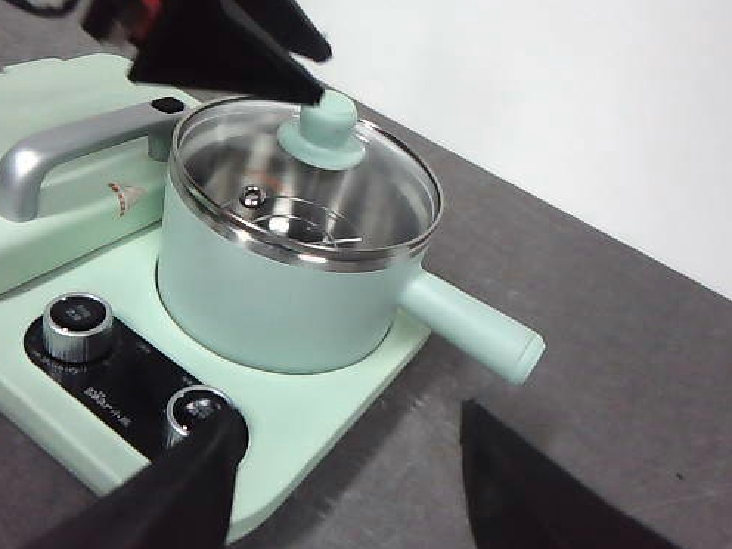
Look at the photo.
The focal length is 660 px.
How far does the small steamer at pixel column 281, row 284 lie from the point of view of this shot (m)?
Approx. 0.331 meters.

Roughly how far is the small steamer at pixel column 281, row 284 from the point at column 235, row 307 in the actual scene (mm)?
Approx. 32 millimeters.

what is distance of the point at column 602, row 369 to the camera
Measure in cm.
Approx. 55.1 centimeters.

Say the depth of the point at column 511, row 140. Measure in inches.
Approx. 29.4 inches.

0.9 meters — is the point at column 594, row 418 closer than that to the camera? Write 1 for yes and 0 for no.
1

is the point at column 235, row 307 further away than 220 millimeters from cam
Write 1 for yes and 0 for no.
1

